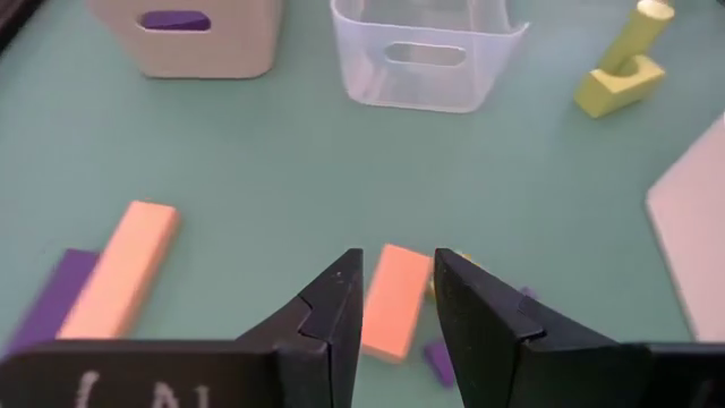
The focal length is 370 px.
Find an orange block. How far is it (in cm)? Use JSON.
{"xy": [394, 297], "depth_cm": 20.1}
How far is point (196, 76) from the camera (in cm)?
31.5
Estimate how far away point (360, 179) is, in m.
0.28
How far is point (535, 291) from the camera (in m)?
0.24
